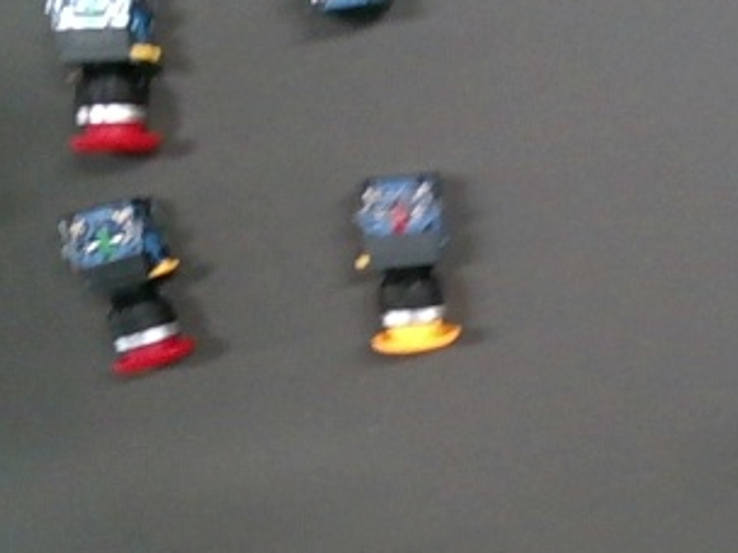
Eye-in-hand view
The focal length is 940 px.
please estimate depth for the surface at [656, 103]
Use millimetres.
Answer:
411 mm
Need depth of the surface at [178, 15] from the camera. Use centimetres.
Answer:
43.7 cm
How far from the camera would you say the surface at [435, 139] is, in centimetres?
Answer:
43.0 cm
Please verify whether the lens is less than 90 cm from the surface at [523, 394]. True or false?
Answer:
true
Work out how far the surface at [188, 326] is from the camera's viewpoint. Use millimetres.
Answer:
464 mm
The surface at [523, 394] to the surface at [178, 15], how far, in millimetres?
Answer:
236 mm
